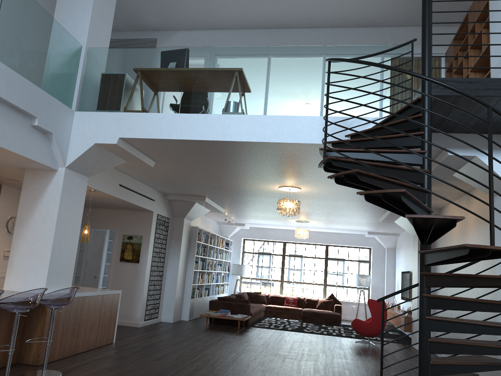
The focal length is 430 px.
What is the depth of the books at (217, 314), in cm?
1045.1
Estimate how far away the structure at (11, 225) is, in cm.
790.8
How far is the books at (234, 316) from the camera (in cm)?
1037.0
